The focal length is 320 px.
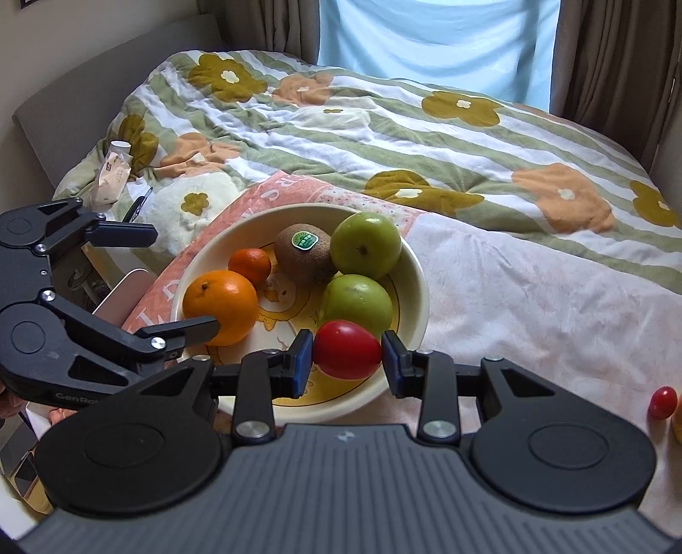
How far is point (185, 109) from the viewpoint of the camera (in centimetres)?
88.8

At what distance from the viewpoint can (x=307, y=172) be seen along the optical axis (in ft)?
2.393

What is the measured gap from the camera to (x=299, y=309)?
0.828 feet

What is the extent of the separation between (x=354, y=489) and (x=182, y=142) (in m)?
0.998

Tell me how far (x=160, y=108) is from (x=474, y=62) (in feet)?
4.210

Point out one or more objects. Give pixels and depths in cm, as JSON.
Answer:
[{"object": "red tomato", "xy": [348, 349], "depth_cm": 13.3}, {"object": "cream bowl", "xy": [415, 272], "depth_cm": 23.4}, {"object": "kiwi", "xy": [304, 255], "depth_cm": 24.6}, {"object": "paper packet", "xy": [113, 179], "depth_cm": 69.6}, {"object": "small tangerine", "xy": [250, 264], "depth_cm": 25.2}]

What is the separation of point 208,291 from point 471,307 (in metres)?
0.205

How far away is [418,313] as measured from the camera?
21.3cm

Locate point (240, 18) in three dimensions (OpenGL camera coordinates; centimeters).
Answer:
(-50.4, 118.3, -113.2)

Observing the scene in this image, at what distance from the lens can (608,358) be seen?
0.198 meters

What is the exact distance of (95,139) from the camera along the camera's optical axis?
81.4 cm

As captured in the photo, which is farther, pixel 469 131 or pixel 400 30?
pixel 400 30

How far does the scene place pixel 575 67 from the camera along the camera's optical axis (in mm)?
838

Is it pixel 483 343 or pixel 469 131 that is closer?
pixel 483 343

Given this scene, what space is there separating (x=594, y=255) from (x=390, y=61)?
4.078ft

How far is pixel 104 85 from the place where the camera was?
779 mm

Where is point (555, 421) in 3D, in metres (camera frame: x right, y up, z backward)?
(0.046, -0.035, -0.052)

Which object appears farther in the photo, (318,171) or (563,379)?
(318,171)
